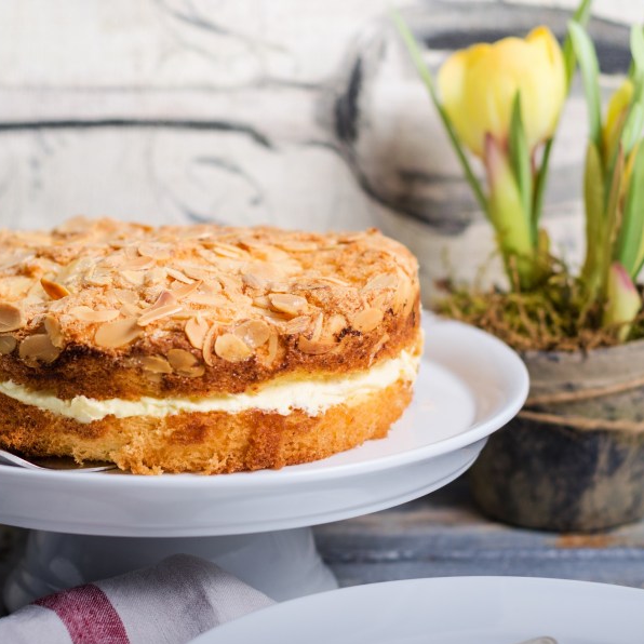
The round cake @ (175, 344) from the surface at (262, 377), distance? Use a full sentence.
A string stretched from the round cake @ (175, 344) to the surface at (262, 377) would measure 3.7 centimeters.

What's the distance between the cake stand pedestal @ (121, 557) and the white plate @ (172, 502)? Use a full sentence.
Measured in 3D, the distance from the cake stand pedestal @ (121, 557) to the white plate @ (172, 502) is 10.3 centimeters.

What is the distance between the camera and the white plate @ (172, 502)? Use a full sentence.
In camera coordinates, the white plate @ (172, 502) has a depth of 53.7 centimeters.

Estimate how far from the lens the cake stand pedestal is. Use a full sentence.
The distance between the camera and the cake stand pedestal comes out to 63.1 centimeters.

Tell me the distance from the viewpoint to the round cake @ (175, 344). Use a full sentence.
By my estimate, the round cake @ (175, 344) is 55.5 centimeters from the camera.

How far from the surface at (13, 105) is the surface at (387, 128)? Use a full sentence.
The estimated distance from the surface at (13, 105) to the surface at (387, 128) is 21.2 centimeters.

